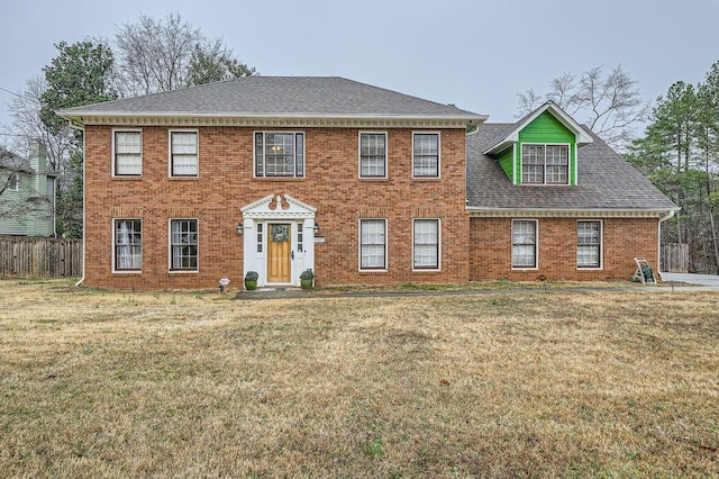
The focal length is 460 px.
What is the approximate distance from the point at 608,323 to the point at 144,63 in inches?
1294

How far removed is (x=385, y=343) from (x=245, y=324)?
2.86m

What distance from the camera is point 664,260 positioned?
27156 millimetres

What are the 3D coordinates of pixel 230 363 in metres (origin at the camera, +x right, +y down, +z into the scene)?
(-1.56, 1.50, 5.59)

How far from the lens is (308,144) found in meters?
15.3

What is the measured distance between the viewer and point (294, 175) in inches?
604

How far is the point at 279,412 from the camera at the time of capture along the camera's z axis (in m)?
4.05

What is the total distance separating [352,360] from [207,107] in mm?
11967

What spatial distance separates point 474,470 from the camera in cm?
305

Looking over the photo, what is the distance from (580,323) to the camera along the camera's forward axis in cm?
830

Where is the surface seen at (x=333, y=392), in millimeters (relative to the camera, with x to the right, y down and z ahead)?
(-260, 1510, 4547)

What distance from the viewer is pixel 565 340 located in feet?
22.8

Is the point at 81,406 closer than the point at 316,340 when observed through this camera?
Yes

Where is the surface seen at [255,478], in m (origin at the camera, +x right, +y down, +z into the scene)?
(-0.66, 1.52, 2.95)

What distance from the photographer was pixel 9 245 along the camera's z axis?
65.0ft

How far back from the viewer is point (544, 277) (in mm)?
16344

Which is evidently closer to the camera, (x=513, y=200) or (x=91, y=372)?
(x=91, y=372)

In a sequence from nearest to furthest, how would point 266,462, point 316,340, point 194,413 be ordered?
point 266,462 < point 194,413 < point 316,340

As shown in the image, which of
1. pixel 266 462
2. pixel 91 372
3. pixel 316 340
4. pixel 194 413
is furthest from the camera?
pixel 316 340

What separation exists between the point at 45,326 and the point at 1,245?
50.6 ft

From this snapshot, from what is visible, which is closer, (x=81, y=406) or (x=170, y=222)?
(x=81, y=406)

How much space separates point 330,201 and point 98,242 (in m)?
7.64

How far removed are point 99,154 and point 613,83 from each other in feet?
112
